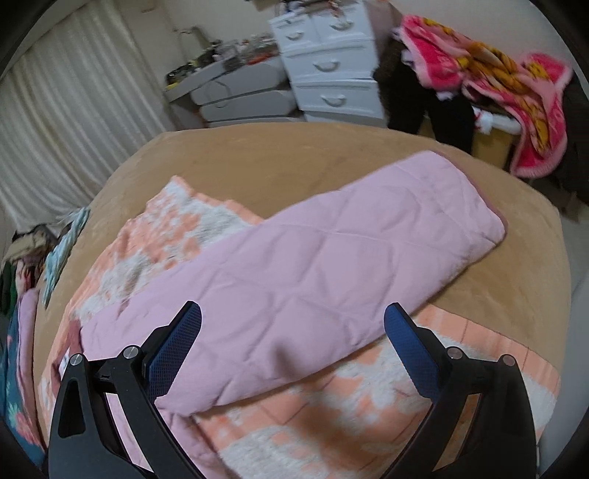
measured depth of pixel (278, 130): 447 millimetres
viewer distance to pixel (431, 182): 204 millimetres
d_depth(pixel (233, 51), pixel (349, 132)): 945 millimetres
